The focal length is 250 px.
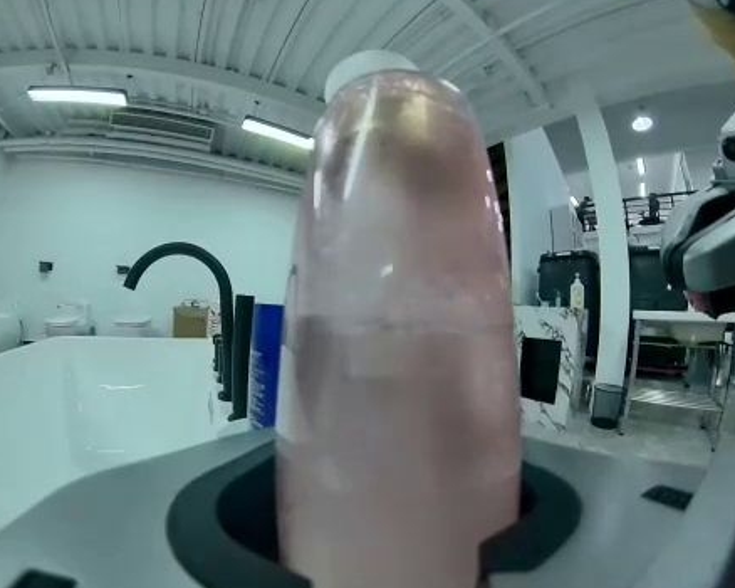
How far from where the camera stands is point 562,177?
3502 millimetres

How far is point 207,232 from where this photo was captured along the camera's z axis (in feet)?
9.905

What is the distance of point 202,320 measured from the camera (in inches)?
94.31

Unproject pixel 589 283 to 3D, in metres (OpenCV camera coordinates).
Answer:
(1.891, -0.104, 1.739)

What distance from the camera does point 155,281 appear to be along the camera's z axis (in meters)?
2.637

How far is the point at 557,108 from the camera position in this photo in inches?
64.83

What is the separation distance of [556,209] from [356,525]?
12.810ft

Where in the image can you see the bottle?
(400,378)

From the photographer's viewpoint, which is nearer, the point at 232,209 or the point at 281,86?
the point at 281,86

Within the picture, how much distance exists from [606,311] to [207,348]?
240.3 cm

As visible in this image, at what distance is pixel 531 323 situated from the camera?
154.1 cm

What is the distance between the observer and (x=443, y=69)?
1742 mm

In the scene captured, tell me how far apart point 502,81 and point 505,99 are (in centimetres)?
23.7

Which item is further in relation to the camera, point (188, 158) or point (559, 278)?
point (188, 158)

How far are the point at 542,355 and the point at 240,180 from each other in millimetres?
3996

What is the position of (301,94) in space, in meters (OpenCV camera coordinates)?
(-0.667, -1.996, 2.130)

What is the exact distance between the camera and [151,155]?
2.297 metres

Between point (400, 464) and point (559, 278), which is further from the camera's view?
point (559, 278)
